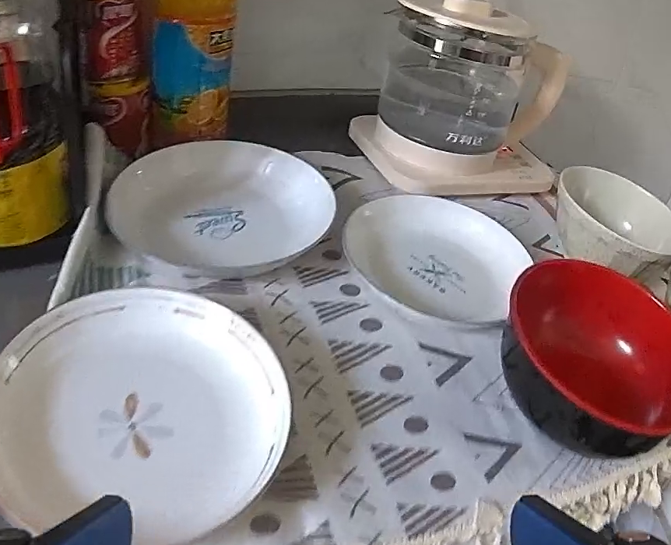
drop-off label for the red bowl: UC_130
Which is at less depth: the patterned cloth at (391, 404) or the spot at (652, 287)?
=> patterned cloth at (391, 404)
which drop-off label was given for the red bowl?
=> The red bowl's drop-off label is UC_130.
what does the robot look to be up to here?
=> It looks set to handle or sort the dishes on the cloth, though nothing is in its grip yet.
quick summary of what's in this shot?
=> White plates, a red and black bowl, a pale bowl and a glass electric kettle sit on a patterned cloth, with bottles and cans at the back left.
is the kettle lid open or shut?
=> Shut
